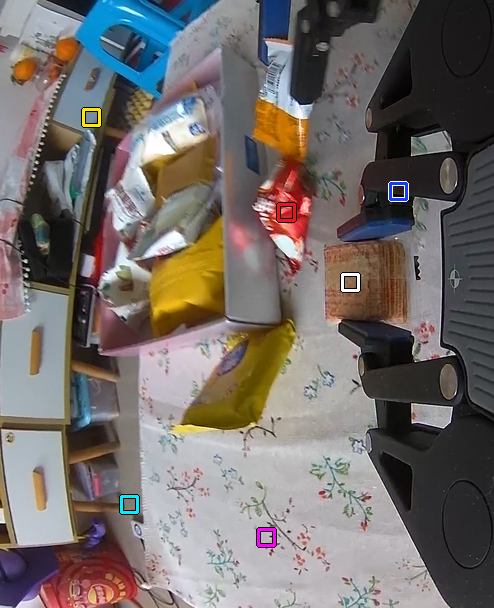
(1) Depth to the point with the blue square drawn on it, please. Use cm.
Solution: It's 7.7 centimeters away.
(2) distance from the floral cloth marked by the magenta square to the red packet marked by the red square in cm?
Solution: It's about 22.6 centimeters.
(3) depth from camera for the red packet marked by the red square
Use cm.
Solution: Looks like 20.2 centimeters.
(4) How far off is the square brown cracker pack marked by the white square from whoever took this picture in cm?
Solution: Its depth is about 13.7 centimeters.
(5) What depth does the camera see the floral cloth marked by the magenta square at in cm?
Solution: 21.6 centimeters from the camera.
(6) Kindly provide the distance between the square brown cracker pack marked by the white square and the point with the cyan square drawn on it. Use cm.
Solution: Close to 112.5 centimeters.
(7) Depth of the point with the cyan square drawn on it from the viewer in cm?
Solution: I'd estimate 95.0 centimeters.
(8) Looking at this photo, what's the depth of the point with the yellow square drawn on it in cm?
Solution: 101.6 centimeters from the camera.
